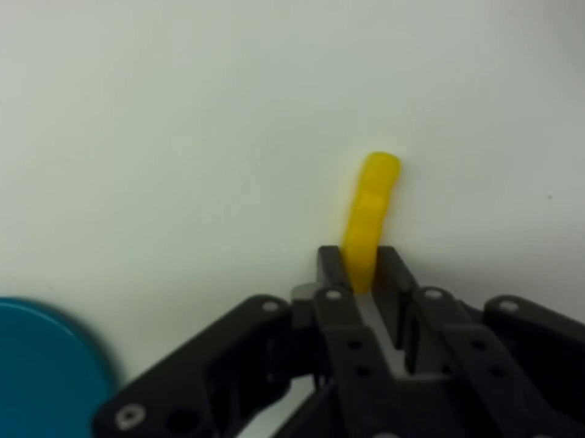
<question>Tell me the distance from the camera to the yellow fry at pixel [368, 204].</question>
<answer>about 160mm</answer>
<question>What is the distance between the camera and the spot at [304, 194]?</question>
<answer>about 171mm</answer>
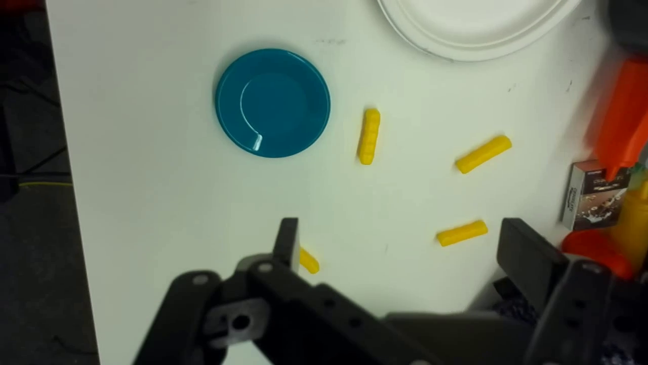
<question>Tell me the distance from the camera to the counter at pixel [152, 228].</question>
<answer>about 395mm</answer>
<question>What is the distance between the camera and the spot at [455, 110]?</question>
<answer>about 348mm</answer>
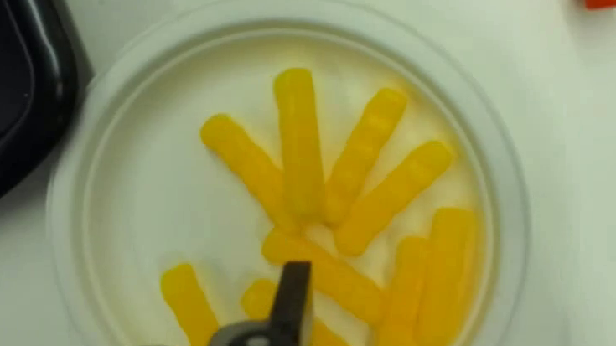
<question>Tell me the distance from the camera to the fries at pixel [301, 147].</question>
<answer>about 222mm</answer>
<question>What is the distance between the camera and the spot at [245, 288]?</question>
<answer>about 243mm</answer>
